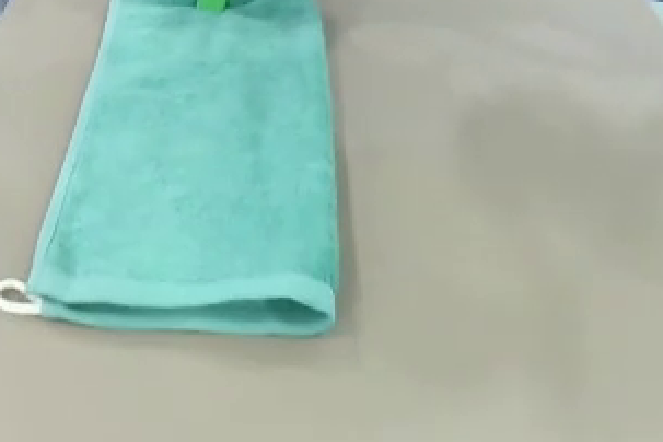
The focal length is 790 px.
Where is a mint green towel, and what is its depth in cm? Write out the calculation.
Pixel: (202, 152)
Endpoints: (69, 145), (336, 155)
Apparent size = √((336 - 69)² + (155 - 145)²) = 267 px
Actual size ≈ 17.4 cm
Distance = focal length · actual size / apparent size = 790 · 17.4 / 267 = 51.5 cm
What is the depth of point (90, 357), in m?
0.411
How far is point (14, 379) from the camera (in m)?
0.400
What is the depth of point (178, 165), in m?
0.498
